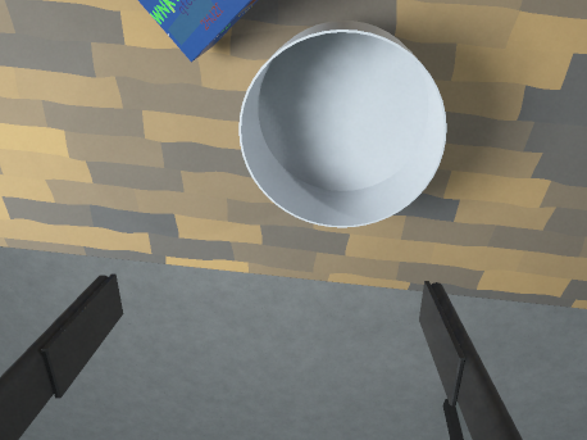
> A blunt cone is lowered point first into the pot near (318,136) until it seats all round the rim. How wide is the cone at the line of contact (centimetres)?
13.0 centimeters.
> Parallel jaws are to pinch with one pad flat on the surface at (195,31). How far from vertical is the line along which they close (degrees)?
27°.
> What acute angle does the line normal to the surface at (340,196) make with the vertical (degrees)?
87°.
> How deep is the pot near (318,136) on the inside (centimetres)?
5.2 centimeters.
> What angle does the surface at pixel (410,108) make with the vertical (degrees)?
90°.
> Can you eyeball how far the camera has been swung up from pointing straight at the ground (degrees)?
33°.
